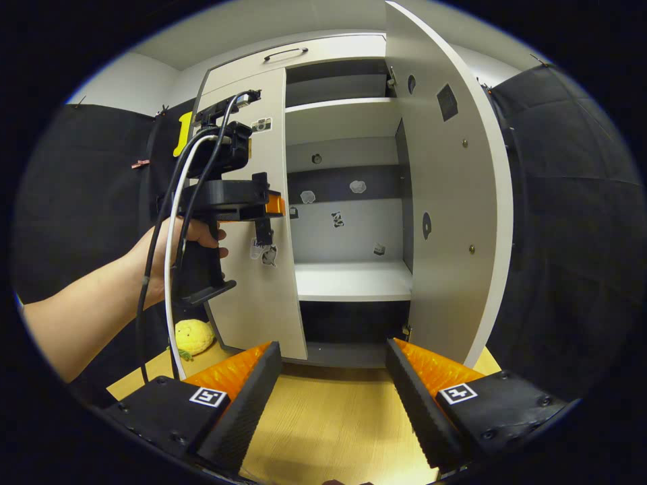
The camera sees the surface at (211, 358) at a depth of 0.591 meters.
The camera sees the surface at (420, 399) at a depth of 0.067 meters.
From the camera's viewpoint, the closer of the surface at (153, 183) and the surface at (302, 266) is the surface at (302, 266).
The depth at the surface at (291, 110) is 0.413 meters.
Checking the surface at (263, 226) against the surface at (231, 294), the one with less depth is the surface at (263, 226).
The surface at (231, 294) and the surface at (153, 183) are 0.990 meters apart.
As the crow flies, the surface at (291, 110) to the surface at (211, 358) is 0.896 meters.
